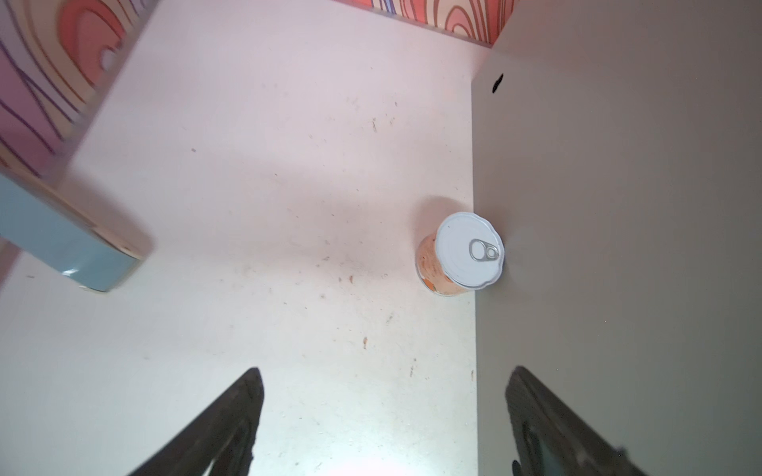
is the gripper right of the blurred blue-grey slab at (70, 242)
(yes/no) yes
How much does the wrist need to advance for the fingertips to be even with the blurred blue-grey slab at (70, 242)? 12.7 centimetres
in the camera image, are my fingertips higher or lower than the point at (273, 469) higher
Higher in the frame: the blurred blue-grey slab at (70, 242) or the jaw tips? the blurred blue-grey slab at (70, 242)
